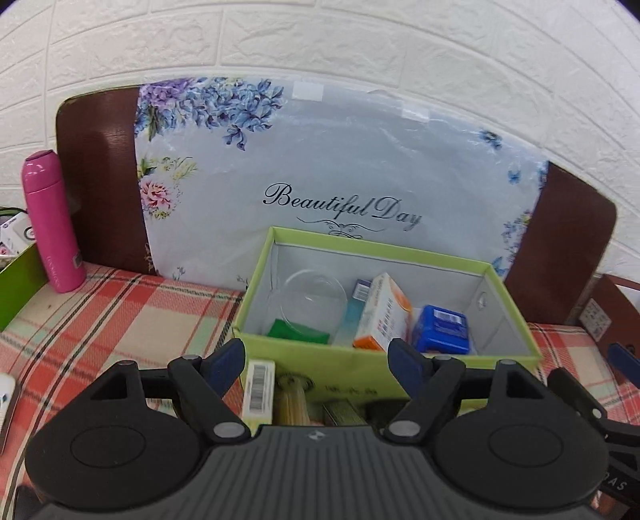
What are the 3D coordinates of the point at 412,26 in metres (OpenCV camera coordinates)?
(0.100, -0.253, 0.218)

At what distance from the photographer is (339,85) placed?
25.7 cm

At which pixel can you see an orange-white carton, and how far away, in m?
[386,312], 0.305 m

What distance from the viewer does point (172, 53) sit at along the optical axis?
0.237 m

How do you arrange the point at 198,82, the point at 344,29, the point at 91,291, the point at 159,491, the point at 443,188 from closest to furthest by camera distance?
the point at 159,491 < the point at 344,29 < the point at 198,82 < the point at 443,188 < the point at 91,291

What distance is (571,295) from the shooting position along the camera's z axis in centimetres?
36.9

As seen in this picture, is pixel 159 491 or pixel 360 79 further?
pixel 360 79

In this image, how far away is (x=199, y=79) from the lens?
248 mm

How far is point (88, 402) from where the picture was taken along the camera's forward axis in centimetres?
5.7

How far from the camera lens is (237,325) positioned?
209 mm

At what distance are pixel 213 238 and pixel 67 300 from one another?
235 mm

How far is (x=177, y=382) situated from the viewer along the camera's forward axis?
7.8cm

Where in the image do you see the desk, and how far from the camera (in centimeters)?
(120, 312), 30.5 centimeters

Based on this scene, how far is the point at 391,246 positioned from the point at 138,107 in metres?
0.334

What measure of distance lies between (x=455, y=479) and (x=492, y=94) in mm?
362

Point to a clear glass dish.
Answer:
(314,298)

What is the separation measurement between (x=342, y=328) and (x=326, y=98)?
23.0cm

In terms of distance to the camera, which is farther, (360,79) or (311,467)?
(360,79)

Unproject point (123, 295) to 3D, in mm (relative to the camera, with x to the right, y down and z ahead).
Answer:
(-251, 33, 329)

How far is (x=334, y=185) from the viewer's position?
0.991 ft

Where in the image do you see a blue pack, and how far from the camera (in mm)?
[442,328], 283 mm
